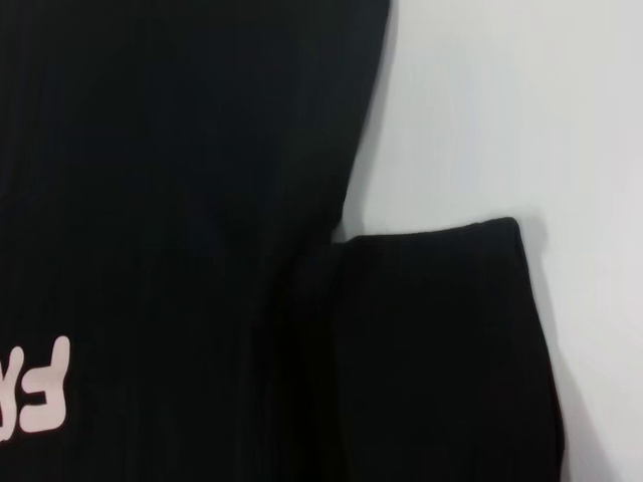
Which of these two is further from the camera: the spot at 612,318, the spot at 43,430? Use a full sentence. -> Between the spot at 612,318 and the spot at 43,430, the more distant from the lens is the spot at 43,430.
Estimate how far from the lens the spot at 78,245 is. Use a full sentence. -> From the lens, the spot at 78,245 is about 33.9 cm away.
which is deeper the spot at 429,88 or the spot at 249,121
Use a full sentence. -> Of the spot at 429,88 and the spot at 249,121, the one sitting further away is the spot at 249,121.
What's the range from the camera to the spot at 104,45? Use a full sentence. -> The picture puts the spot at 104,45 at a depth of 38.0 cm.
